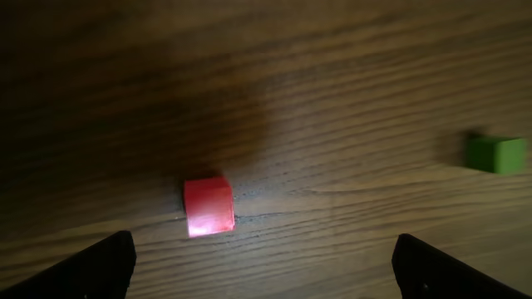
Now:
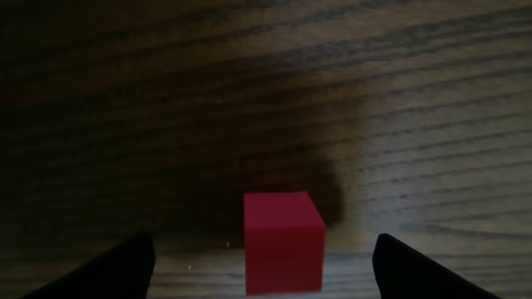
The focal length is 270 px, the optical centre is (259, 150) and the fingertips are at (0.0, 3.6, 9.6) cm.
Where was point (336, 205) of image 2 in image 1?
[244, 183]
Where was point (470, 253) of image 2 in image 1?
[332, 206]
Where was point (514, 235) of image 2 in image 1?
[354, 191]
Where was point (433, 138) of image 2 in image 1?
[297, 136]
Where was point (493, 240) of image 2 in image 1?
[344, 195]
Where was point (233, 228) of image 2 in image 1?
[179, 206]
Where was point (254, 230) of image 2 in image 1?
[191, 198]
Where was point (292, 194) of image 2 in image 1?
[213, 178]
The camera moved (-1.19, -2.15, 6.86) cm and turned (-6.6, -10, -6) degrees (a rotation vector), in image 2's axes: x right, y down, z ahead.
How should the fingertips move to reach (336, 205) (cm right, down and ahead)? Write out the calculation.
Same point in image 1: (244, 183)
Lens distortion: small
With the camera's turn undone = (244, 183) rotated by (6.6, 10, 6) degrees = (289, 153)
Parallax in y = 153 − 205 = -52 px
Pixels from centre = 153 − 150 = 3 px
Depth = (focal length × move down − pixels from centre × move ahead) / parallax = (270 × (-2.15) − 3 × 6.86) / (-52) = (-580.5 − 20.58) / (-52) = -601.08 / (-52) = 11.6 cm
Right of the camera = (x − centre x) × depth / focal length = (336 − 259) × 11.6 / 270 = 3.3 cm
Down from the camera = (y − centre y) × depth / focal length = (205 − 150) × 11.6 / 270 = 2.4 cm
From the fingertips = (right, down, depth) − fingertips = (3.3, 2.4, 11.6) − (0.0, 3.6, 9.6) = (3.3, -1.2, 2.0) cm
If I closed now, would that point be between the fingertips? no
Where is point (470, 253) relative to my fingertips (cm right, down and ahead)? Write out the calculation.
Same point in image 1: (332, 206)
Lens distortion: small
With the camera's turn undone = (332, 206) rotated by (6.6, 10, 6) degrees = (379, 187)
Parallax in x = 379 − 470 = -91 px
Pixels from centre = 379 − 259 = 120 px
Depth = (focal length × move right − pixels from centre × move ahead) / parallax = (270 × (-1.19) − 120 × 6.86) / (-91) = (-321.3 − 823.2) / (-91) = -1144.5 / (-91) = 12.6 cm
Right of the camera = (x − centre x) × depth / focal length = (470 − 259) × 12.6 / 270 = 9.8 cm
Down from the camera = (y − centre y) × depth / focal length = (253 − 150) × 12.6 / 270 = 4.8 cm
From the fingertips = (right, down, depth) − fingertips = (9.8, 4.8, 12.6) − (0.0, 3.6, 9.6) = (9.8, 1.2, 3.0) cm
If I closed now, would that point be between the fingertips? no
